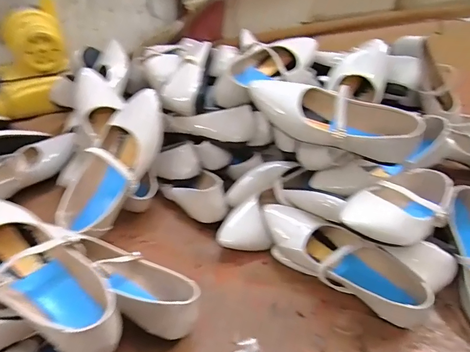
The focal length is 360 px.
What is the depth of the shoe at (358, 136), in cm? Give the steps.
Edge pixels: (248, 92), (421, 139)
Physical size across the view ≈ 27.6 cm
Apparent size = √((421 - 248)² + (139 - 92)²) = 179 px
Distance = focal length × physical size / apparent size = 360 × 27.6 / 179 = 55.5 cm
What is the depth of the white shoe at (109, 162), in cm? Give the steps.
Edge pixels: (157, 93), (64, 228)
Physical size across the view ≈ 26.1 cm
Apparent size = √((157 - 64)² + (228 - 93)²) = 164 px
Distance = focal length × physical size / apparent size = 360 × 26.1 / 164 = 57.3 cm
